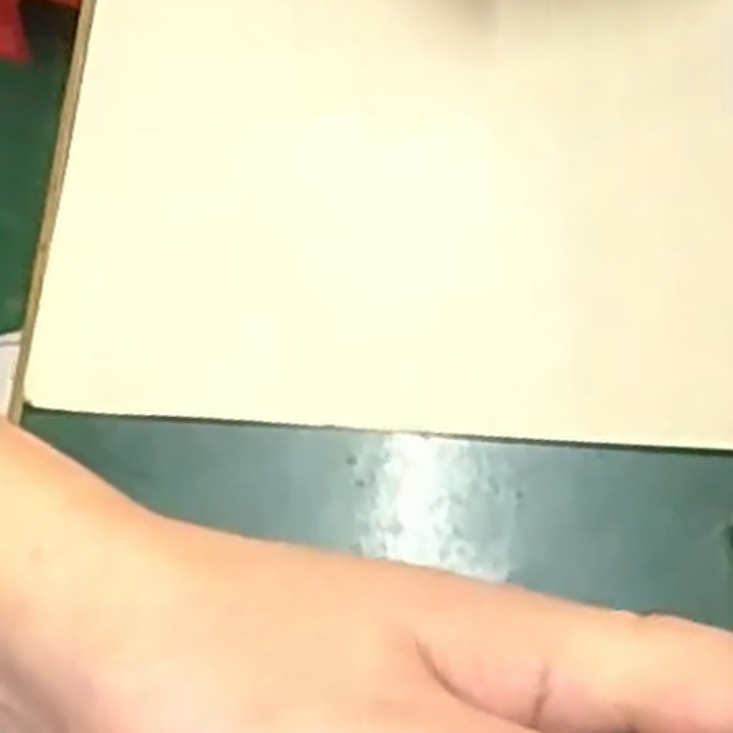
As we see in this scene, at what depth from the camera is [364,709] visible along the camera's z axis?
0.196 meters

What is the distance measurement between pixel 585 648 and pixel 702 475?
0.091 m

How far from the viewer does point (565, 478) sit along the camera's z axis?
0.291m

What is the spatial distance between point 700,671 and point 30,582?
0.117 metres

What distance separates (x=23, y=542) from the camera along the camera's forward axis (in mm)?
225

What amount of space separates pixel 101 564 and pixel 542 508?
112mm

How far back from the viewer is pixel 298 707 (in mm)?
195

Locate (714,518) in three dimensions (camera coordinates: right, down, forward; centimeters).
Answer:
(8.1, 3.5, 28.5)

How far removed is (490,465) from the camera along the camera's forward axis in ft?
0.961

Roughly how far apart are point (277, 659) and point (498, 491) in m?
0.102

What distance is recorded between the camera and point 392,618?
209 mm

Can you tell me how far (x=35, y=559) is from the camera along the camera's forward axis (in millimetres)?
223

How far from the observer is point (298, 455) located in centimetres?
29.4

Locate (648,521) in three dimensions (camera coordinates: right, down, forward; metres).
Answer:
(0.066, 0.036, 0.287)

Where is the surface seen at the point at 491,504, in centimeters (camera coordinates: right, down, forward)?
(3.0, 3.3, 29.0)

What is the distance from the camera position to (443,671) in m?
0.205
